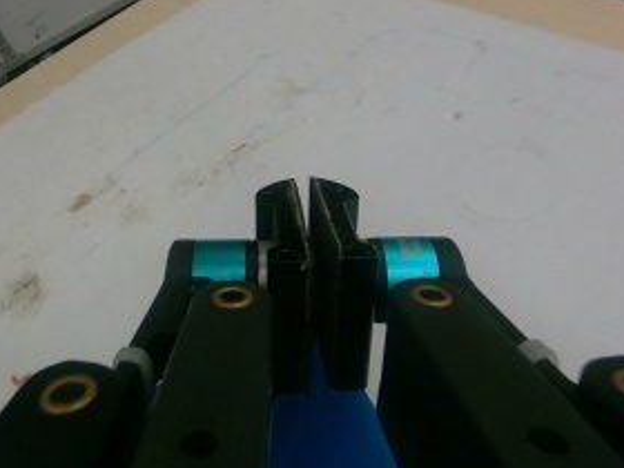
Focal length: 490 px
Relative to the camera, pixel <620, 288> sits at a depth of 21.1 cm.
Relative to the camera, pixel <174, 27> sits at a depth of 40.5 cm.
Relative to the camera, pixel <10, 219> sits at a depth of 29.2 cm.
Relative to the camera, pixel <393, 201> sits at a depth of 25.5 cm.
Relative to the camera, pixel <522, 215> sits at a depth of 23.9 cm.
Relative to the camera, pixel <134, 166> sits at a depth of 30.4 cm.
Pixel <339, 266> has a depth from the camera of 8.4 cm.
